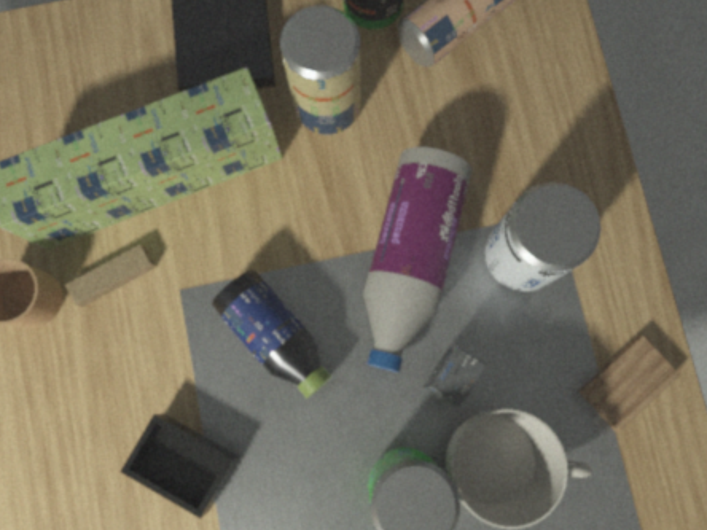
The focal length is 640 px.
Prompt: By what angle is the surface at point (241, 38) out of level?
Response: 0°

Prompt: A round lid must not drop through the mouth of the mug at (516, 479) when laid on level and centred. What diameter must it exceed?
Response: 4 inches

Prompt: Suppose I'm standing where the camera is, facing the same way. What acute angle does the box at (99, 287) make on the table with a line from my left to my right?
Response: 30°

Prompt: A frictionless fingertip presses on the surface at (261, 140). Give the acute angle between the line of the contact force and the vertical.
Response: 90°

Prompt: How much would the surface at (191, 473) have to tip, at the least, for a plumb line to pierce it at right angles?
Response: 0°

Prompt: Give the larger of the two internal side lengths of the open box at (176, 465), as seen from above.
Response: 3 inches

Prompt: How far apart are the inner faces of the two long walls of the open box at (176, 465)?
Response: 2 inches

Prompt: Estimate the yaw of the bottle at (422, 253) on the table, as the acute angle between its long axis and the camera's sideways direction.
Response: 75°

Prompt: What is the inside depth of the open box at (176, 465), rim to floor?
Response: 1 inch

